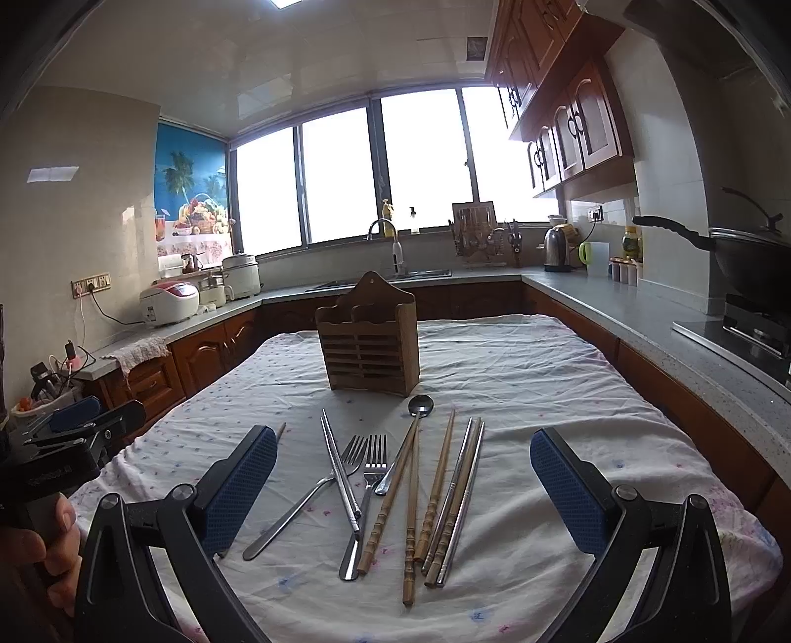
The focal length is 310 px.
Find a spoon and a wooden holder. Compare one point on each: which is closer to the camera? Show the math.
Spoon: at (420, 407), depth ~ 40.0 cm
Wooden holder: at (369, 354), depth ~ 45.7 cm
Compare the depths: 40.0 < 45.7
Closer to the camera: spoon
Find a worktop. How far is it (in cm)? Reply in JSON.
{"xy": [545, 386], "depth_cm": 42.0}
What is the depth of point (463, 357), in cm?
57.5
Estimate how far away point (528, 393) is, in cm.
40.7
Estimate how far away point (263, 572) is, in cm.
17.0
